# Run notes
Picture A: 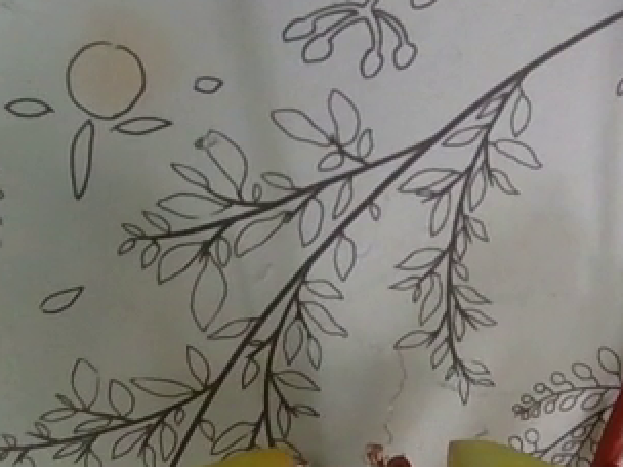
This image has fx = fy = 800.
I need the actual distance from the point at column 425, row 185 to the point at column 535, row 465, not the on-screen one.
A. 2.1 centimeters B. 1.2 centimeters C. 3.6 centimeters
C. 3.6 centimeters
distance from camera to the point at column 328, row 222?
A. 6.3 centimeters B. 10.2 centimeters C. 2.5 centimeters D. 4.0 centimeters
B. 10.2 centimeters
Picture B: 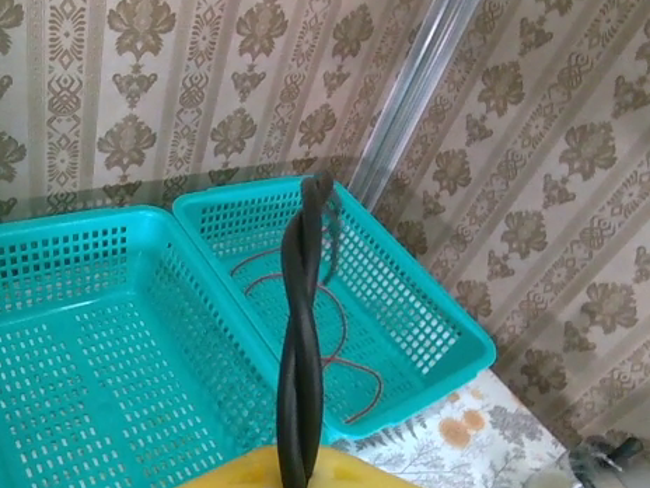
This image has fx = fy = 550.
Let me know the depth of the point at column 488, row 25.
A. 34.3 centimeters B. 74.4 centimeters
B. 74.4 centimeters
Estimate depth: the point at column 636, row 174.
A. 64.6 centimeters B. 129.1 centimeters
A. 64.6 centimeters
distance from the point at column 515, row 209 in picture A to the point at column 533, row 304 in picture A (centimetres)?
1.4 centimeters
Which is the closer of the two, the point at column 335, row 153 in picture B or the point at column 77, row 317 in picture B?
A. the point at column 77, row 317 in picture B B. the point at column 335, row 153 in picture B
A. the point at column 77, row 317 in picture B
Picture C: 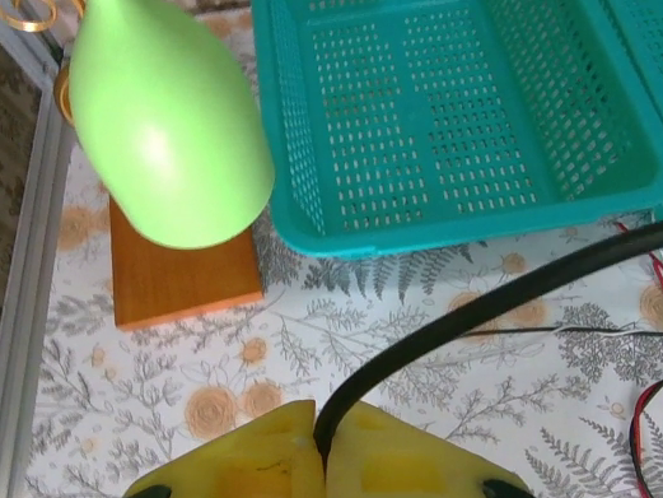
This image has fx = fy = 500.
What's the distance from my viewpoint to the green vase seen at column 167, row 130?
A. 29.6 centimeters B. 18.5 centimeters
B. 18.5 centimeters
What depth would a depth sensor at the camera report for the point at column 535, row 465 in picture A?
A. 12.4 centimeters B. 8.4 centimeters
B. 8.4 centimeters
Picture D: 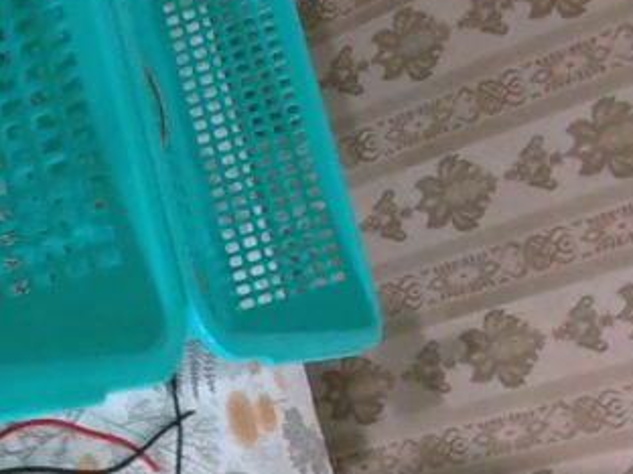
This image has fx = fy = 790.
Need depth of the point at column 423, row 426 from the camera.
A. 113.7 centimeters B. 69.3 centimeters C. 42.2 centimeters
B. 69.3 centimeters
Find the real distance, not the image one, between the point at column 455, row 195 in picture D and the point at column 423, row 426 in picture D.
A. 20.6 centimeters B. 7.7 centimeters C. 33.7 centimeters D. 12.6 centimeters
A. 20.6 centimeters
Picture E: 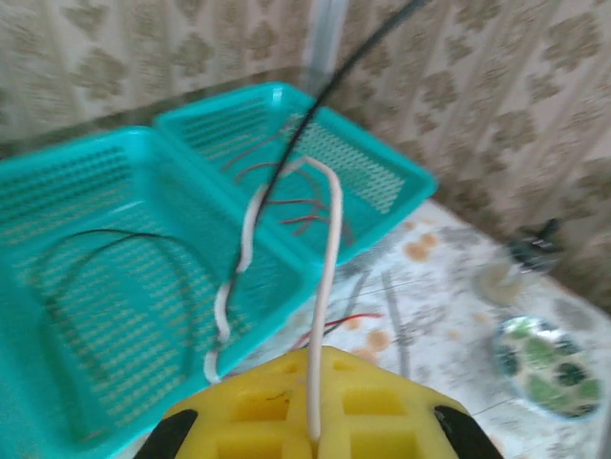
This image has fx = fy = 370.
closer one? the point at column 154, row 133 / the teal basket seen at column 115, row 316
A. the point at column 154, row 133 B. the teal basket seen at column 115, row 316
B. the teal basket seen at column 115, row 316
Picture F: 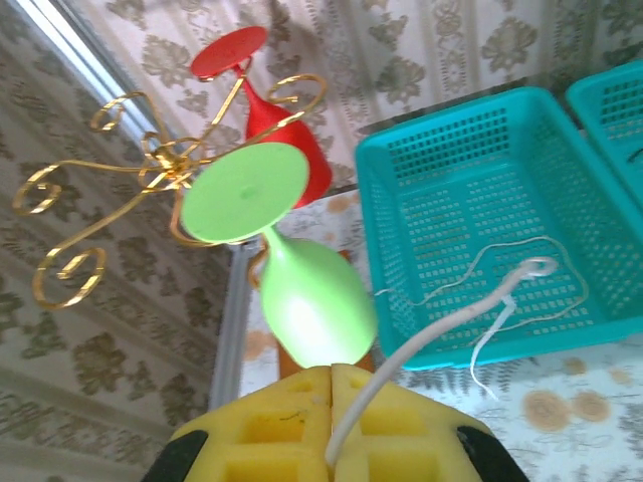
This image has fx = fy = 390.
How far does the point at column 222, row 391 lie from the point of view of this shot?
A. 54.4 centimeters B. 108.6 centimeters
A. 54.4 centimeters
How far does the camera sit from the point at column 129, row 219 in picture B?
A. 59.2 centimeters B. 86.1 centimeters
A. 59.2 centimeters
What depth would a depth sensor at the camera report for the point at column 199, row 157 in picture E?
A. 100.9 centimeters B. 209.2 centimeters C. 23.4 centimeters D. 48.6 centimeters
D. 48.6 centimeters
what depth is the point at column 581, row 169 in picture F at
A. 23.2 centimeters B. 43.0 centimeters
B. 43.0 centimeters
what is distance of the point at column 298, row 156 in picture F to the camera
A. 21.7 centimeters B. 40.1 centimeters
A. 21.7 centimeters
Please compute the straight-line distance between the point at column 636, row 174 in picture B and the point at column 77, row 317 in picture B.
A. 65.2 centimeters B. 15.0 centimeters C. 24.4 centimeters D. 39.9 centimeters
A. 65.2 centimeters
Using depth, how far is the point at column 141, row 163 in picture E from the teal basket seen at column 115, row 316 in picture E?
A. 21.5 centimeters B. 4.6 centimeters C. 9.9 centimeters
A. 21.5 centimeters
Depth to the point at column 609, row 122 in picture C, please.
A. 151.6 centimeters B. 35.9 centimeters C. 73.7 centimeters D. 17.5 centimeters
B. 35.9 centimeters
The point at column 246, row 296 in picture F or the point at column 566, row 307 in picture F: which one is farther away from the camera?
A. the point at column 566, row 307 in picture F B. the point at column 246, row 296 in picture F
B. the point at column 246, row 296 in picture F
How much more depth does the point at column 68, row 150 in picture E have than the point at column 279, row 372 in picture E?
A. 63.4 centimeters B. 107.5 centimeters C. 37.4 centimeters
C. 37.4 centimeters
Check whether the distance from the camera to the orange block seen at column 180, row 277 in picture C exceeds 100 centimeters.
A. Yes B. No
B. No
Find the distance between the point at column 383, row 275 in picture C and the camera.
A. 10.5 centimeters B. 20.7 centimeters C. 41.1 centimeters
C. 41.1 centimeters
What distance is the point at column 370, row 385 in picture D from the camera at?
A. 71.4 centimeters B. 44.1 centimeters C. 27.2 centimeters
A. 71.4 centimeters
